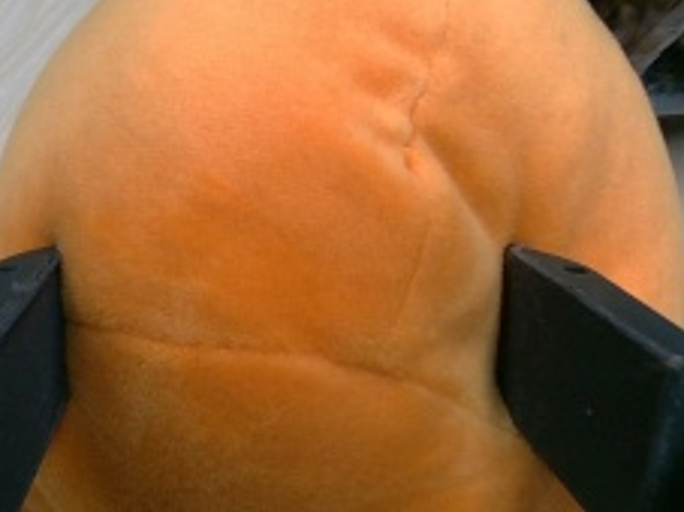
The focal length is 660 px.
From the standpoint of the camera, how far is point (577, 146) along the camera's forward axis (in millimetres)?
95

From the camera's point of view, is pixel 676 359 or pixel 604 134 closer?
pixel 676 359

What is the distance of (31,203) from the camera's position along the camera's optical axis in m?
0.086

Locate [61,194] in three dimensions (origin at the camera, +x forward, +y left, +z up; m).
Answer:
(0.083, 0.038, 0.008)

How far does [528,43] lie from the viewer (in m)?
0.091

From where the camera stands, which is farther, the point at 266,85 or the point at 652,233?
the point at 652,233

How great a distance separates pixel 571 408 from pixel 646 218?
3.6 cm

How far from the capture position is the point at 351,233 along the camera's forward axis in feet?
0.265

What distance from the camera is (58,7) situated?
25.2 cm

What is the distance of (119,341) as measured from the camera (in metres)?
0.082

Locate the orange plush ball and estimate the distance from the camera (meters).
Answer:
[323,260], 0.081 meters

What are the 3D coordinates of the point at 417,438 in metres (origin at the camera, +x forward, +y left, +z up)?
(0.086, -0.009, -0.023)

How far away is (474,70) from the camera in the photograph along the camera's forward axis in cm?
8.7

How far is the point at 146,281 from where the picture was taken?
8.0 centimetres

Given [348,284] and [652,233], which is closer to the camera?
[348,284]

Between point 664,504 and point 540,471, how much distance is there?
2.1 cm

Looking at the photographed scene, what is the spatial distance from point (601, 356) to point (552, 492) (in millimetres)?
25

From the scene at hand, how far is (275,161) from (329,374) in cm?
2.7
